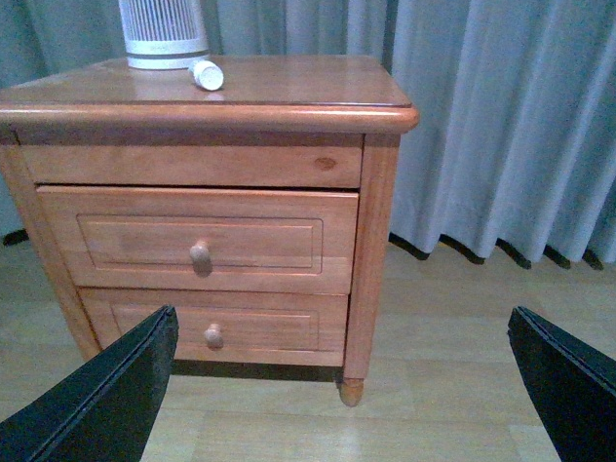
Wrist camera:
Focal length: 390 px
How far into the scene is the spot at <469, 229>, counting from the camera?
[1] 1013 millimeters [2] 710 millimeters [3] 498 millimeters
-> 1
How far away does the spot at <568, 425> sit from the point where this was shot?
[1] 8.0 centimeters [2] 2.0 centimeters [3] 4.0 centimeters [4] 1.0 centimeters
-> 1
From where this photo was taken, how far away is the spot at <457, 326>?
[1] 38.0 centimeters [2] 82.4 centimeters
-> 2
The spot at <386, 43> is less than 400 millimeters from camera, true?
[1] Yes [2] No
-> 2
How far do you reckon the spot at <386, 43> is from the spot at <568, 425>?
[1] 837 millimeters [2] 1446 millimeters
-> 1
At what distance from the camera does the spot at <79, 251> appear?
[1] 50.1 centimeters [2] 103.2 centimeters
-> 1
